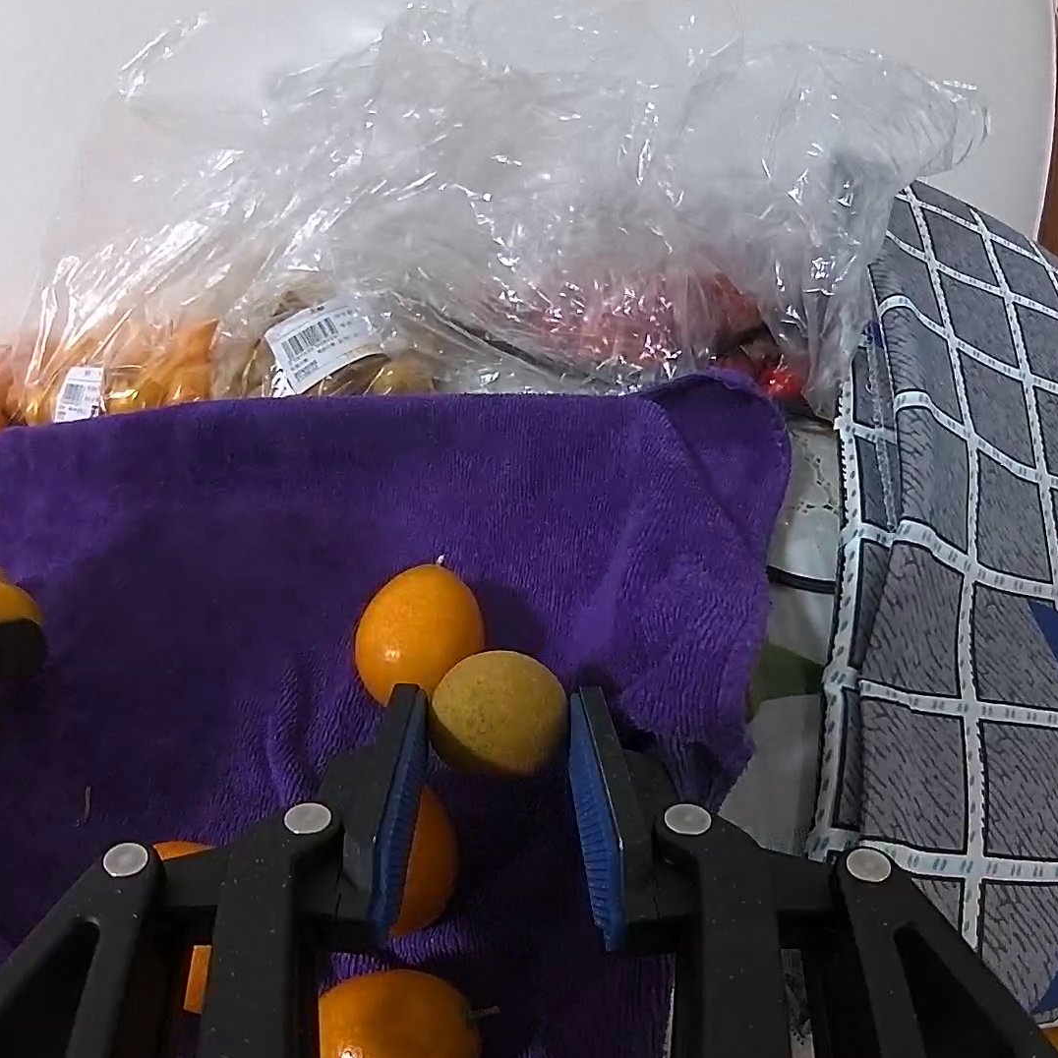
Operator: Between the purple towel at (288, 521) and the image centre, which has the smaller pixel x-coordinate, the centre or the object?
Robot: the object
Operator: If the camera wanted to lean toward the purple towel at (288, 521), which way would it lean, right or left?
Robot: left
